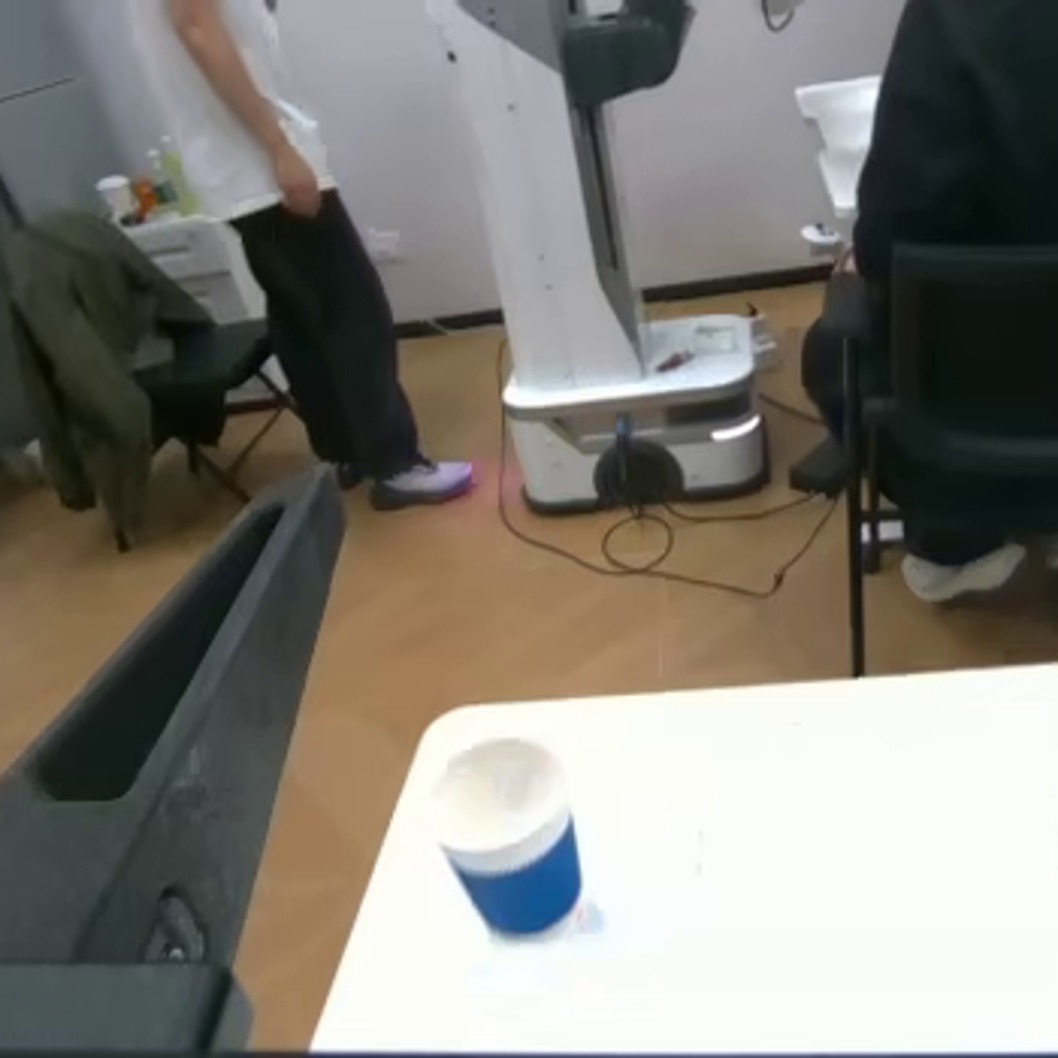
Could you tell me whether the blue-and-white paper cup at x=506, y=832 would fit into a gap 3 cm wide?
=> no
